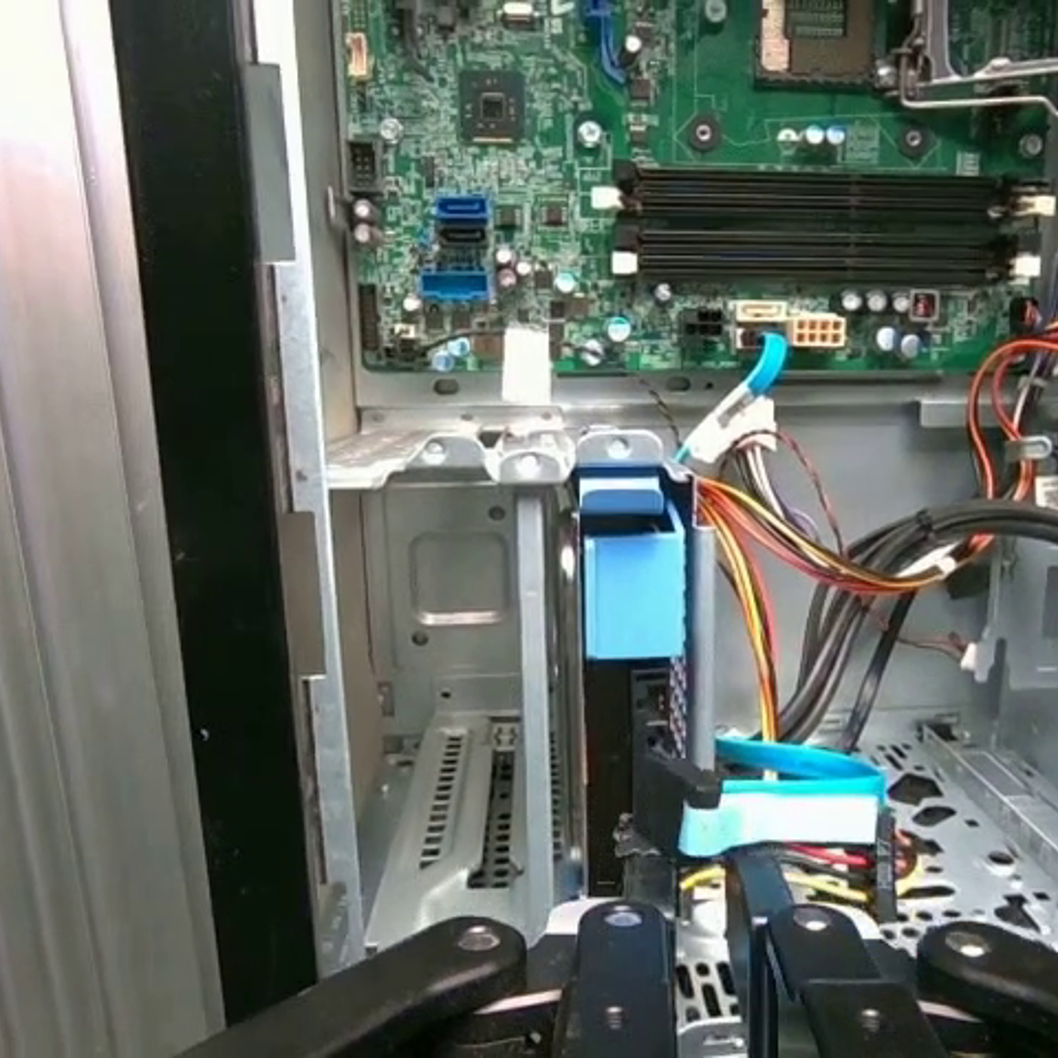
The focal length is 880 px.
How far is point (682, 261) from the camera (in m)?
0.299
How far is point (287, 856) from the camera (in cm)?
16.7
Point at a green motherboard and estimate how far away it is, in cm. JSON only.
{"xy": [655, 181], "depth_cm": 29.4}
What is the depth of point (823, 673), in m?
0.287
